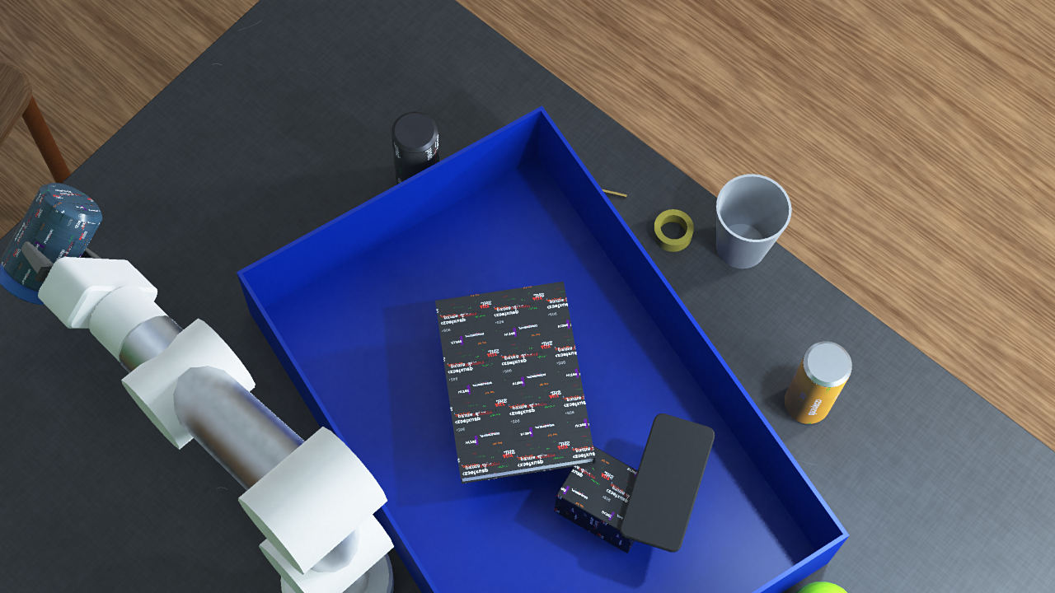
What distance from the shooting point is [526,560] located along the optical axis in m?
1.90

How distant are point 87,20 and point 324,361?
1.41m

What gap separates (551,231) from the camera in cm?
205.4

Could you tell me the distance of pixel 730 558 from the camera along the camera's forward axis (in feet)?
6.25

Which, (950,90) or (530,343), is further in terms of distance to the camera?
(950,90)

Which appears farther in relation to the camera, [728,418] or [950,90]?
[950,90]

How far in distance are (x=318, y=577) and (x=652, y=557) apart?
0.41 metres

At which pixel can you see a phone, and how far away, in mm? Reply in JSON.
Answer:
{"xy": [667, 483], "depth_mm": 1847}

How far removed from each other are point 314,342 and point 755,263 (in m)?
0.53

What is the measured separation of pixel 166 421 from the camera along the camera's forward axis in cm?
171.2

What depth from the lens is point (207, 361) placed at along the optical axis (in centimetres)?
172.7

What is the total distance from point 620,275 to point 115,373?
1.959 ft

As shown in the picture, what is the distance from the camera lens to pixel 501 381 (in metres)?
1.90

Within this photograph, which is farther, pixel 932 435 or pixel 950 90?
pixel 950 90

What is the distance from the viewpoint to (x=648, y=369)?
198.9 centimetres

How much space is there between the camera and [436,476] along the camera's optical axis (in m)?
1.93

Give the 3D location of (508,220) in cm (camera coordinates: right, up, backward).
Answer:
(-2.2, 9.1, -205.8)

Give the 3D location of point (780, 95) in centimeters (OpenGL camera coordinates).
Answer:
(45.7, 36.5, -310.8)
